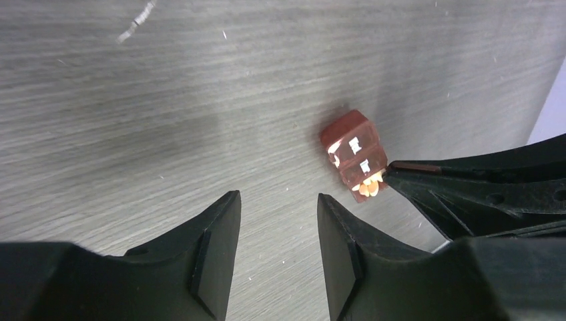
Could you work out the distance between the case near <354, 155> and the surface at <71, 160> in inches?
6.9
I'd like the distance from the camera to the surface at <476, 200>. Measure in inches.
7.8
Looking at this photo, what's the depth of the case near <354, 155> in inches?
8.6
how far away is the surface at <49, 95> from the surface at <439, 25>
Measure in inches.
11.4
